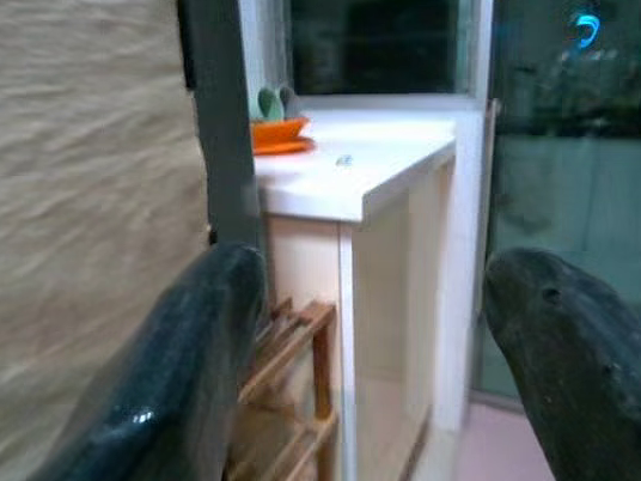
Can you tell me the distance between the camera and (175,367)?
6.1cm

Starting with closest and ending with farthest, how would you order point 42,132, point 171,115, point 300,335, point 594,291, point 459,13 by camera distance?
point 594,291 → point 42,132 → point 171,115 → point 300,335 → point 459,13

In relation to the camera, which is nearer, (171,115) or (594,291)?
(594,291)

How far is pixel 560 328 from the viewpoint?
7.1 centimetres

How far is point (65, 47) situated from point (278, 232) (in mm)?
417

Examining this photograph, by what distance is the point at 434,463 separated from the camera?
1.101m

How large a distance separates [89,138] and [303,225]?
1.233 feet

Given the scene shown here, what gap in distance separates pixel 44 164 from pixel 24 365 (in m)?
0.122

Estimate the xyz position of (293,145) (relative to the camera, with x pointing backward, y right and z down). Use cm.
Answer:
(-90.2, -5.1, -17.8)

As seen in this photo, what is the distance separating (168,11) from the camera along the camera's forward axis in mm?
355

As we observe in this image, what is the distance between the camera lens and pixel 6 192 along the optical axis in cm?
27.6

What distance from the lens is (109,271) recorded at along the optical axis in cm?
34.1

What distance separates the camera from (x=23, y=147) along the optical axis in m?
0.282

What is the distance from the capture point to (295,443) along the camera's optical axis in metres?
0.689

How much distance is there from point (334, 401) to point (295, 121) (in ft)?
1.638

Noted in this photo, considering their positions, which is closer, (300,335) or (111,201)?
(111,201)

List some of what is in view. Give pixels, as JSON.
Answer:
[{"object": "white counter", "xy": [362, 166]}]

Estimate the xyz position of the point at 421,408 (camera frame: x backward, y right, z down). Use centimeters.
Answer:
(-104.5, 21.7, 36.2)
